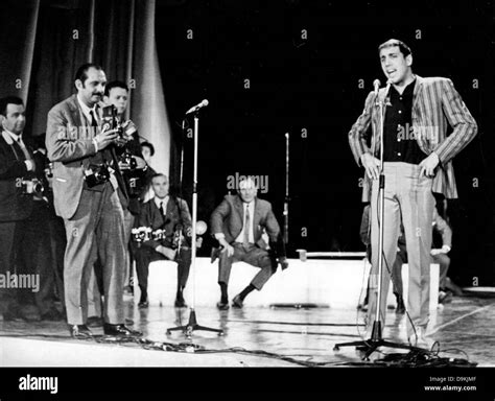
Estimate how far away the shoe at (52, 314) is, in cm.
521.5
